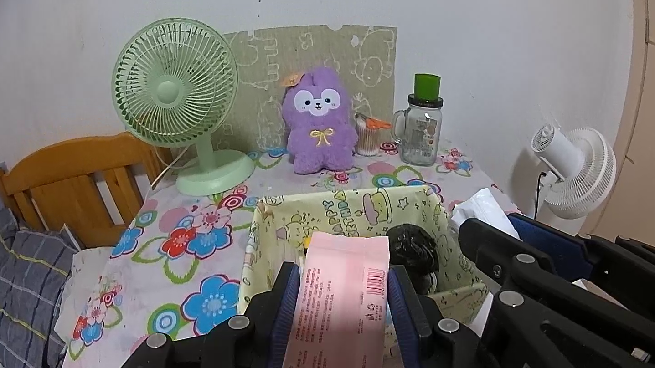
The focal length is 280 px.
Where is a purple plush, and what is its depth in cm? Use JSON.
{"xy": [319, 121], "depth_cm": 51.8}
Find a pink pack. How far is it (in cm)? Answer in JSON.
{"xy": [338, 331], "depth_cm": 10.4}
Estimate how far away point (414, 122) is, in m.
0.53
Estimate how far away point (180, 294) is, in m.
0.29
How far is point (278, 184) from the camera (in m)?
0.51
